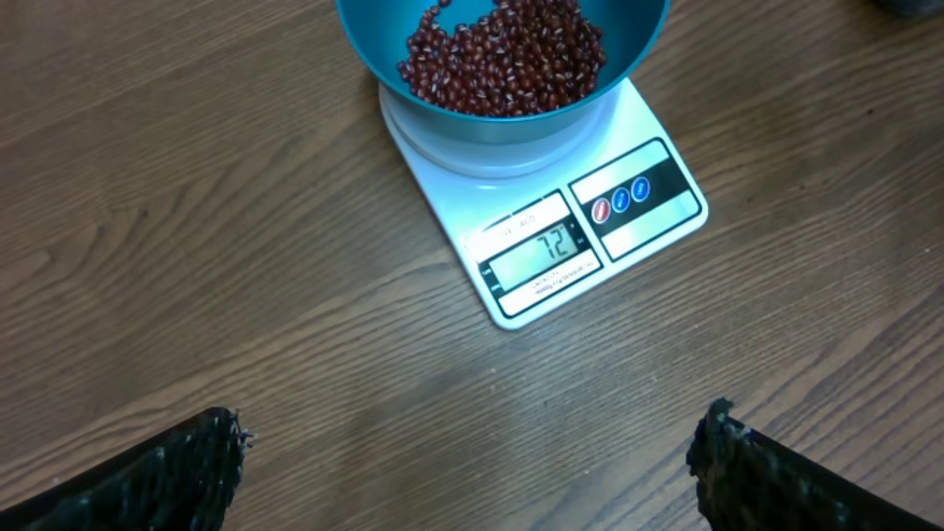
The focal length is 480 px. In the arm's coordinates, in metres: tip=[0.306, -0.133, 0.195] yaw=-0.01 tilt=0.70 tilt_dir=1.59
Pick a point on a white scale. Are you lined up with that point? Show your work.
White scale: pixel (562, 205)
Going straight down, the gripper lands at: (480, 401)
Offset right in the image ≈ 0.050 m
Offset up in the image ≈ 0.118 m
Image right, in the arm's axes = (cos(yaw), sin(yaw)) = (cos(-0.01), sin(-0.01)) = (1.000, -0.010)
Image up, in the arm's axes = (-sin(yaw), cos(yaw)) = (0.010, 1.000)
Move = offset right × image right + offset up × image up = 0.050 × (1.000, -0.010) + 0.118 × (0.010, 1.000) = (0.051, 0.117) m
Target = tip + move = (0.306, -0.133) + (0.051, 0.117) = (0.357, -0.016) m
Distance to move = √(0.051² + 0.117²) = 0.128 m
Lined up (within 0.02 m)? 0.128 ≥ 0.02, so no
